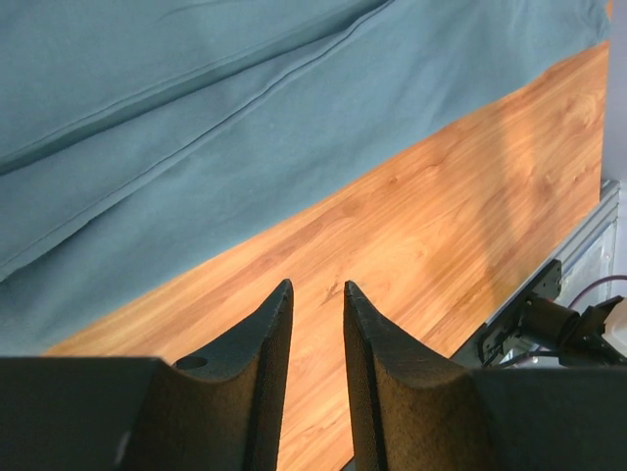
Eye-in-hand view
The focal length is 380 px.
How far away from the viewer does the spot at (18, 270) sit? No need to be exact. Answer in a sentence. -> Measured from the camera, the spot at (18, 270) is 19 cm away.
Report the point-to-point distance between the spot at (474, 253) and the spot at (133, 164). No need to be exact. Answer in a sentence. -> Taking depth into account, the spot at (474, 253) and the spot at (133, 164) are 37 cm apart.
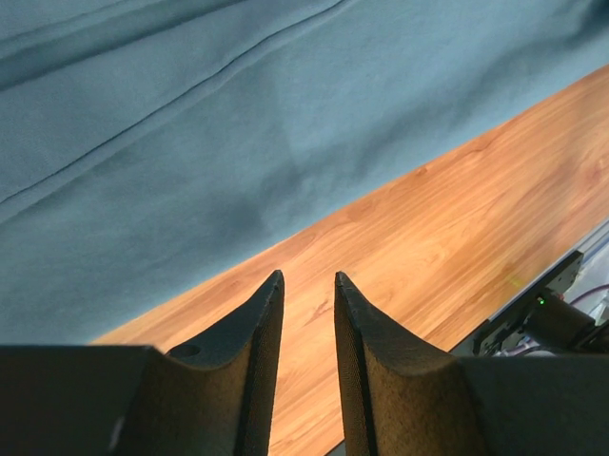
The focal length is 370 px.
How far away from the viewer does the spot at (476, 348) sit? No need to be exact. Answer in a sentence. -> Measured from the camera, the spot at (476, 348) is 44 cm away.
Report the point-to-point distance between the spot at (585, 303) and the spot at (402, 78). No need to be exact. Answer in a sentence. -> Taking depth into account, the spot at (585, 303) and the spot at (402, 78) are 63 cm apart.
